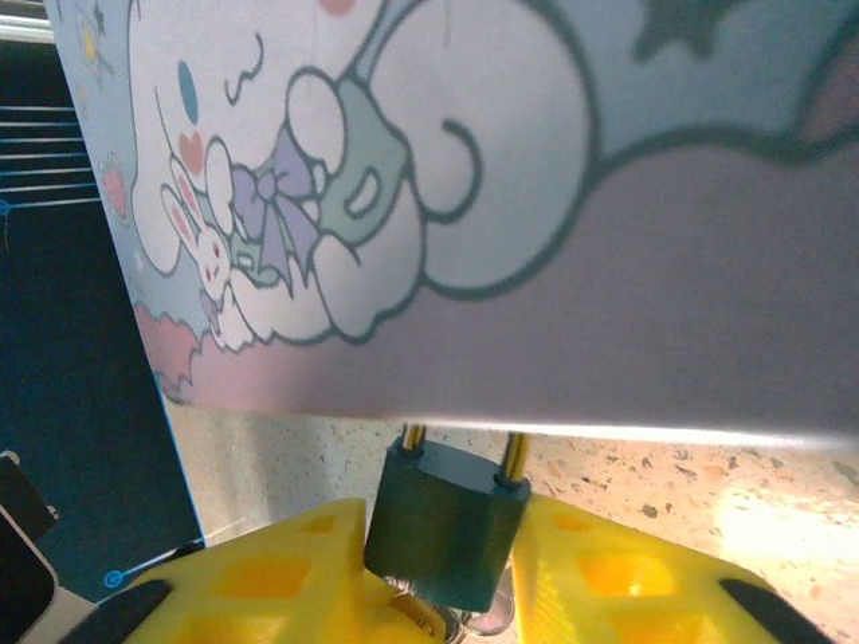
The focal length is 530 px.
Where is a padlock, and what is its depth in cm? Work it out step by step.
Location: (448, 510)
Edges: (429, 602), (463, 451)
Span in pixels = √((463 - 429)² + (602 - 451)²) = 155 px
Physical span ≈ 2.3 cm
Depth = focal length × physical span / span in pixels = 530 × 2.3 / 155 = 7.9 cm
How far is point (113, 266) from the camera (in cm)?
63.4
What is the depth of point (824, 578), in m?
0.095
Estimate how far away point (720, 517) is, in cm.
10.8
